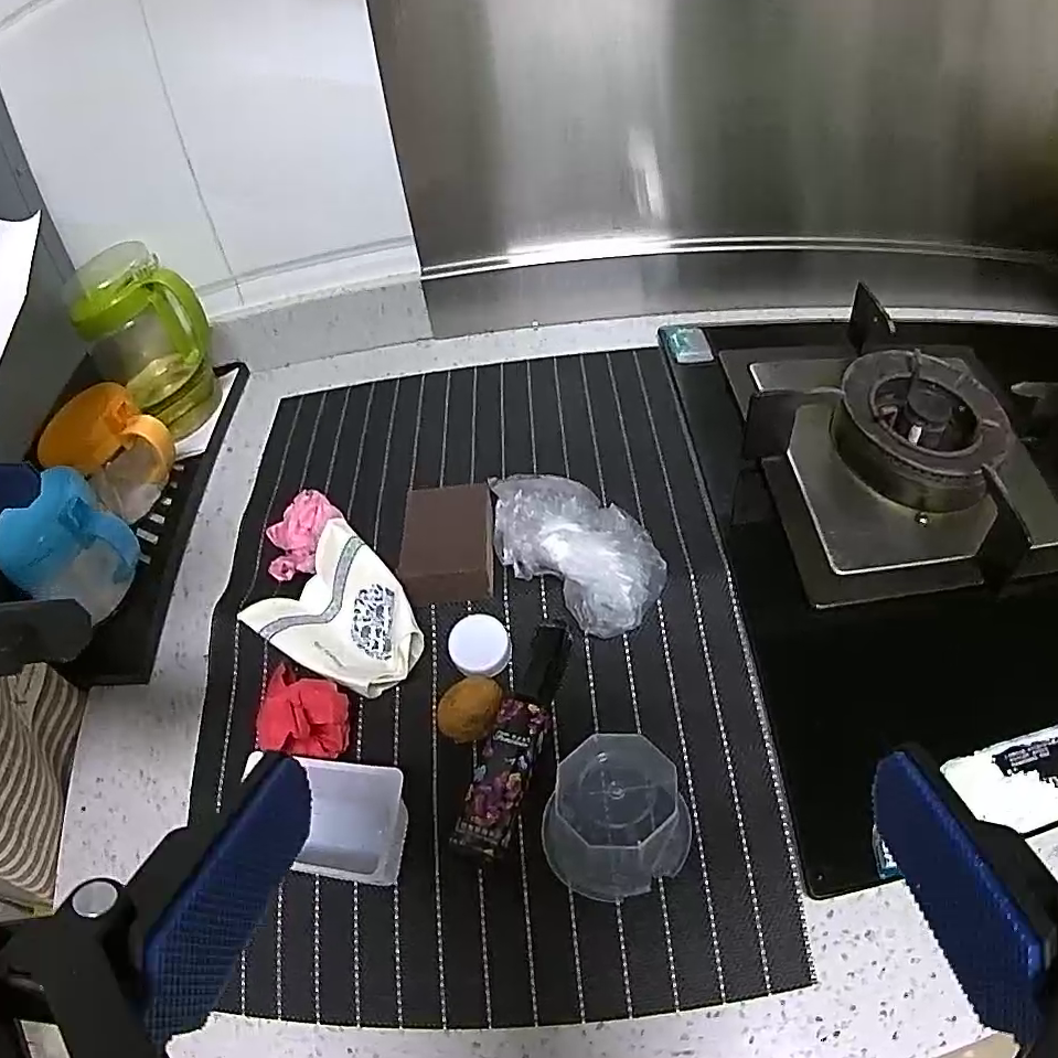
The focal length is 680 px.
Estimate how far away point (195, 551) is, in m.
0.41
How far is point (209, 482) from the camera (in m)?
0.44
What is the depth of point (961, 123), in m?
0.39
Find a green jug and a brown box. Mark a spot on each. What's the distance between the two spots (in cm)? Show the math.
Green jug: pixel (142, 321), depth ≈ 39.6 cm
Brown box: pixel (449, 545), depth ≈ 35.7 cm
Difference across the image ≈ 30.3 cm
Depth difference = 39.6 − 35.7 = 3.9 cm
Total distance = √(difference across the image² + depth difference²) = √(30.3² + 3.9²) = 30.5 cm
